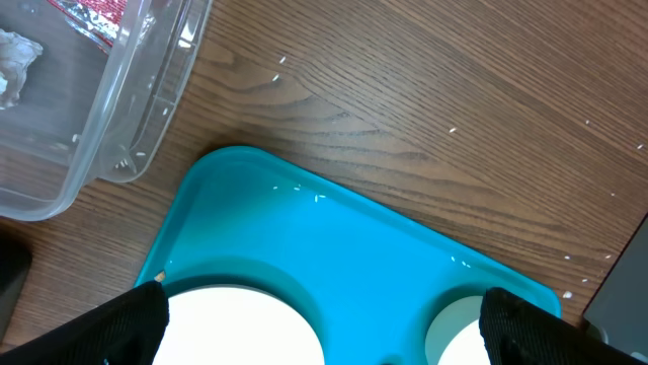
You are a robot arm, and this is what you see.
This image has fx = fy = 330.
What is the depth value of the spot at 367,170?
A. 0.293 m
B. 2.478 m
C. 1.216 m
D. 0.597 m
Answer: A
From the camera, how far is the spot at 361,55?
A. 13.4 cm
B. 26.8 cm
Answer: B
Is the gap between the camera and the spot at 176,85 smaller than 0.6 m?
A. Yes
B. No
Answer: A
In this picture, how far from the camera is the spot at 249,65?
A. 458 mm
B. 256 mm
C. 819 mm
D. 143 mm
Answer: B
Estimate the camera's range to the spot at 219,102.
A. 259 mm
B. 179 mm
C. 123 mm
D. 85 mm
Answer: A
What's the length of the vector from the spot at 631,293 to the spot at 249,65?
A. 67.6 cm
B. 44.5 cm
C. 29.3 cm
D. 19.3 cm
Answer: B
